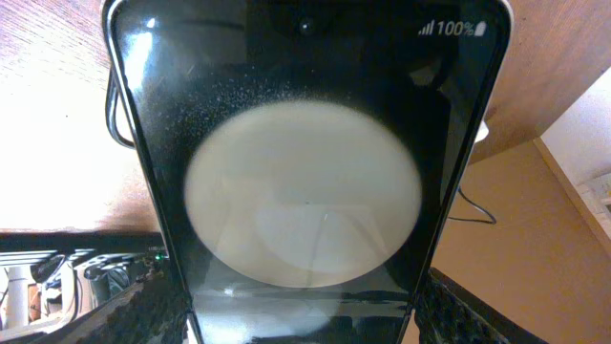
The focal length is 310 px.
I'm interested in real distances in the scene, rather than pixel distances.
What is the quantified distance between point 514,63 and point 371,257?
1.216ft

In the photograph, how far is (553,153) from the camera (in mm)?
776

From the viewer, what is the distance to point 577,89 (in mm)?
518

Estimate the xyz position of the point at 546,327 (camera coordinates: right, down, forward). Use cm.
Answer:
(54.7, 35.2, 69.8)

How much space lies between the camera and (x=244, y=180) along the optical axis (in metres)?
0.070

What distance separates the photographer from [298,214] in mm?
76

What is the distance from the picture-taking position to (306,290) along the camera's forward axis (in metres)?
0.091

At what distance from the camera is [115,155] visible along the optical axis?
0.266m

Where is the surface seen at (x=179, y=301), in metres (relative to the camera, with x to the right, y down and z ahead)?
(-0.037, 0.037, 0.089)

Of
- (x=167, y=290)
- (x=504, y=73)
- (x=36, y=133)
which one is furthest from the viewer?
(x=504, y=73)

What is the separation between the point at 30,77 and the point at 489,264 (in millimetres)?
898

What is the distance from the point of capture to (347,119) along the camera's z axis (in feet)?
0.207

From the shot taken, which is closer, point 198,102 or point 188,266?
point 198,102

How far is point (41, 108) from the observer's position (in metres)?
0.193

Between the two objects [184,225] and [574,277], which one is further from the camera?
[574,277]

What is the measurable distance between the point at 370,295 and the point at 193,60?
7.8 cm

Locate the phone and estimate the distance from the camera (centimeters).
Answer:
(305, 191), 7.2 centimeters

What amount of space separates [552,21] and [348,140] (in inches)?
13.61
